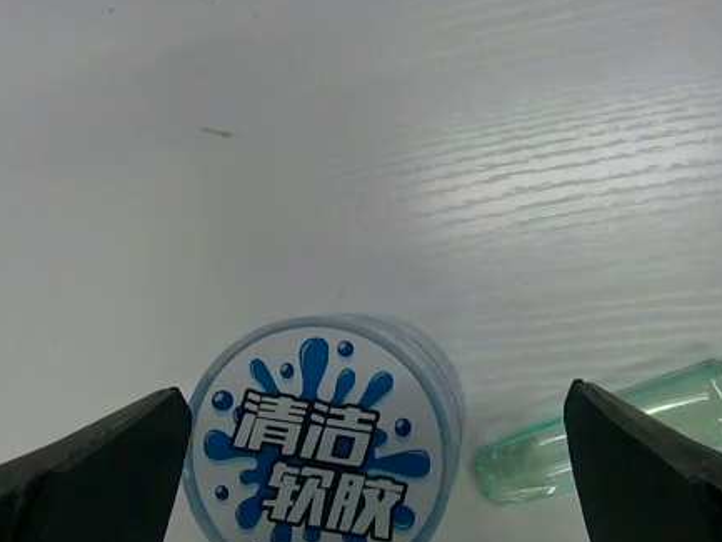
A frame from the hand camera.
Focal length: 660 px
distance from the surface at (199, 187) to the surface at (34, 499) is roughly 15.5 centimeters
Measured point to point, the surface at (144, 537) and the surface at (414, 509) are 5.6 centimeters apart.
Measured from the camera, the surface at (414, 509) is 14.2 centimeters away.
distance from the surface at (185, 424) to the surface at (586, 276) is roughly 13.0 centimeters
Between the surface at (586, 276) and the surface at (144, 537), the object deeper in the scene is the surface at (586, 276).
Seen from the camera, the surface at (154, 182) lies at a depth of 23.5 centimeters.
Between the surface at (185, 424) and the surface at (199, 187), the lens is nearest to the surface at (185, 424).
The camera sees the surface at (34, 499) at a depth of 8.9 centimeters.
